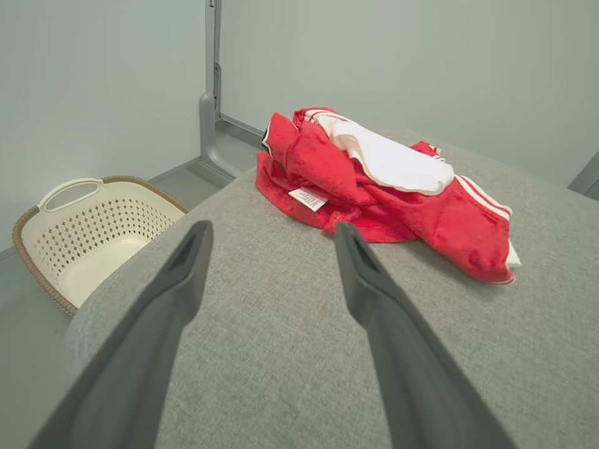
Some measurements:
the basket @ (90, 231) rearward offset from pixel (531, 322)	35.8 cm.
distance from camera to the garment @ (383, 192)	26.0 cm.
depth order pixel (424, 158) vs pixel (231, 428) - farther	Pixel (424, 158).
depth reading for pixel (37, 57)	37.5 cm.
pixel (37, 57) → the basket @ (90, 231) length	33.2 cm.
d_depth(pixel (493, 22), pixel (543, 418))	40.7 cm.
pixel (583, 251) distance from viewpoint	29.2 cm.
